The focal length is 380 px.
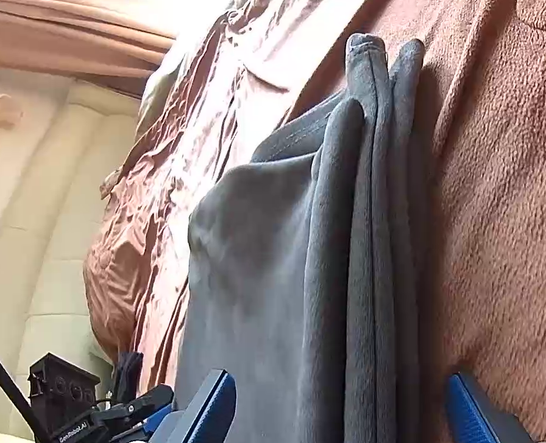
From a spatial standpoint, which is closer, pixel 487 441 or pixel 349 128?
pixel 487 441

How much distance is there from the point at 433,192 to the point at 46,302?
54.15 inches

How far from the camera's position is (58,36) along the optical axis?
4.514 feet

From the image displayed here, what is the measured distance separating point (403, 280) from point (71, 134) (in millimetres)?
1927

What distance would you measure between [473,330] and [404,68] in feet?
0.38

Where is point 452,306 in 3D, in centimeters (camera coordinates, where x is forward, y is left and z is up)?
(11.0, -5.7, -2.7)

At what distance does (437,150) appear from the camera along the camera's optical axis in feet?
0.44

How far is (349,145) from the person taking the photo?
136 millimetres

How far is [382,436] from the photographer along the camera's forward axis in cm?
9.3

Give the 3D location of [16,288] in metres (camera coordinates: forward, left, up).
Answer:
(1.162, 0.962, -0.194)

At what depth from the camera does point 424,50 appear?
0.529 feet

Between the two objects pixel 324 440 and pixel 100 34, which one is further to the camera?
pixel 100 34

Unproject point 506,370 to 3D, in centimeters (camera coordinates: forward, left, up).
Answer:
(8.6, -6.4, -4.1)

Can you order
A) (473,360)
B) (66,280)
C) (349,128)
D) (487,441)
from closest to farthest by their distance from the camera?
(487,441) → (473,360) → (349,128) → (66,280)

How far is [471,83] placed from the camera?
12.9 cm

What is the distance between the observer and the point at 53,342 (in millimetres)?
1079

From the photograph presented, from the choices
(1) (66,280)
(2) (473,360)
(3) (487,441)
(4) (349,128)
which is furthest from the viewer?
(1) (66,280)

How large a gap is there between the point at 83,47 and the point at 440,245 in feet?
5.98

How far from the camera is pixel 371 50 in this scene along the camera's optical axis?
167mm

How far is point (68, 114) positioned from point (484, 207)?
6.671 feet

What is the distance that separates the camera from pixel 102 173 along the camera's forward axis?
1.58 metres

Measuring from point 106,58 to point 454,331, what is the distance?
1.86m

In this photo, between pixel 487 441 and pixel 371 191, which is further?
pixel 371 191
